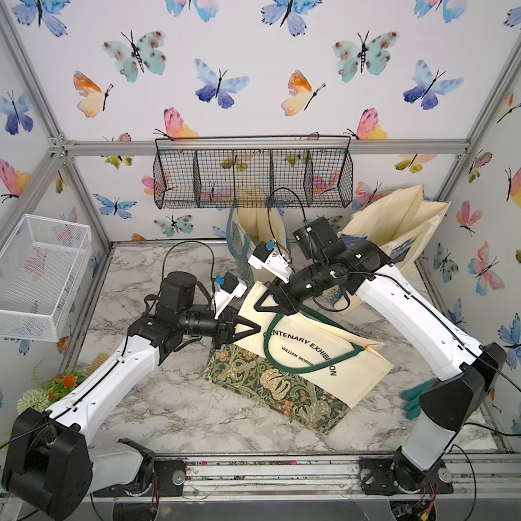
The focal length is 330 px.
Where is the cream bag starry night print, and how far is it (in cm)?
(404, 215), 107.2 cm
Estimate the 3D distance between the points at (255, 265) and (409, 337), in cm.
29.8
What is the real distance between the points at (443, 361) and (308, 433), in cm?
47.2
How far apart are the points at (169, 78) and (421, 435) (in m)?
0.984
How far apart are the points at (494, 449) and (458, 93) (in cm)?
90.4
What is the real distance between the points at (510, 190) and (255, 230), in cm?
72.8
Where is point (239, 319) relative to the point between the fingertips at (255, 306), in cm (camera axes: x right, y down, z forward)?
-3.5, 2.4, -3.4
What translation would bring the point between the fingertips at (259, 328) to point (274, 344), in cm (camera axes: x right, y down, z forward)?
3.5, 3.7, 1.9
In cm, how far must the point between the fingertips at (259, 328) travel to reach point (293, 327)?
7.5
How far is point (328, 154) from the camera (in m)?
0.950
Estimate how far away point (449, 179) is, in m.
1.035
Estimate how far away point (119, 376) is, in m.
0.495
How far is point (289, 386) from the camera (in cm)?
75.9
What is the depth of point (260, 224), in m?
1.182
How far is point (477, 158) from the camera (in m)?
0.951
